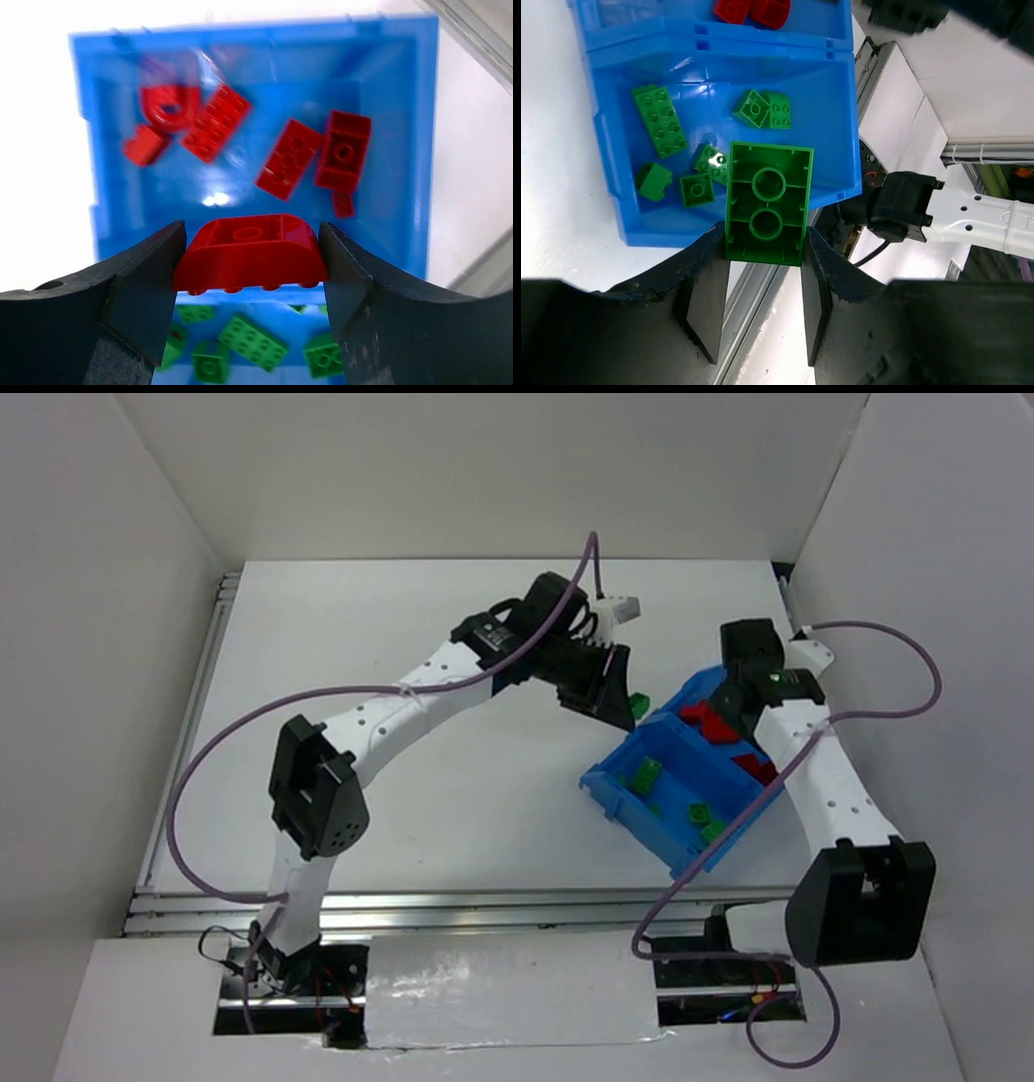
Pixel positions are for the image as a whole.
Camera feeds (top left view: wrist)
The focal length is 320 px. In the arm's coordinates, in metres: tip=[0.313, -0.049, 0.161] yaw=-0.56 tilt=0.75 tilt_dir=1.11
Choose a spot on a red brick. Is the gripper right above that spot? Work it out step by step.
Red brick: at (248, 255)
Going straight down, the gripper lands at: (251, 230)
Gap right in the image ≈ 0.004 m
Gap up in the image ≈ -0.001 m
Image right, in the arm's axes = (cos(yaw), sin(yaw)) = (cos(-0.56), sin(-0.56)) = (0.847, -0.531)
Image up, in the arm's axes = (-sin(yaw), cos(yaw)) = (0.531, 0.847)
Move = gap right × image right + gap up × image up = 0.004 × (0.847, -0.531) + (-0.001) × (0.531, 0.847) = (0.003, -0.003) m
New position = tip + move = (0.313, -0.049) + (0.003, -0.003) = (0.316, -0.052) m
Distance to move = √(0.003² + (-0.003)²) = 0.004 m
Lined up (within 0.02 m)? 0.004 < 0.02, so yes
